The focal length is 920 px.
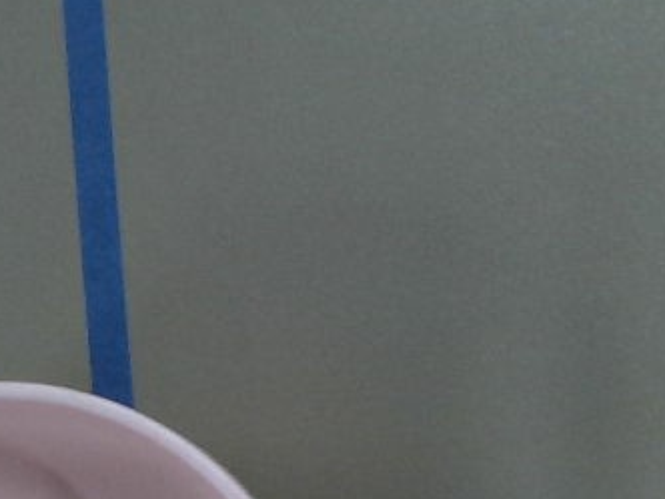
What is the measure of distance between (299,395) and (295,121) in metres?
0.063

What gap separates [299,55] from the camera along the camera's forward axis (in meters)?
0.216

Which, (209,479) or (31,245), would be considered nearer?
(209,479)

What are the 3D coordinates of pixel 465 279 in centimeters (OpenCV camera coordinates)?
(2.9, 0.7, 21.0)

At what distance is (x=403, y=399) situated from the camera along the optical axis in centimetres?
20.8

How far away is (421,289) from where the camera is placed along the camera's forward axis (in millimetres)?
210

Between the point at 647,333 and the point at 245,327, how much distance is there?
0.287 feet

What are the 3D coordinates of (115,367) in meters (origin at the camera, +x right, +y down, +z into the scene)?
(-0.051, 0.028, 0.213)

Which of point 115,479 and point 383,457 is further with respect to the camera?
point 383,457

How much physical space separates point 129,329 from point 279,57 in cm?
7.2

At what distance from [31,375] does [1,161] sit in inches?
2.07

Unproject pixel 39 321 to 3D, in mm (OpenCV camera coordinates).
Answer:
(-70, 17, 215)

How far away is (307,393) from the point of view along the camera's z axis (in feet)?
0.689

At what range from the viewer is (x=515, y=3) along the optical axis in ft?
0.700

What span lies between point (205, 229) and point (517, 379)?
7.8 cm

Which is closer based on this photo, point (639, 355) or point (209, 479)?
point (209, 479)

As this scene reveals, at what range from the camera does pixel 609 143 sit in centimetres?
21.0

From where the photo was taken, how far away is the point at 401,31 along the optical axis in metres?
0.215

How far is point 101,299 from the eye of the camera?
21.4 centimetres

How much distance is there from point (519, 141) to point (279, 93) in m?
0.055

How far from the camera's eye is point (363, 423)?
209 mm
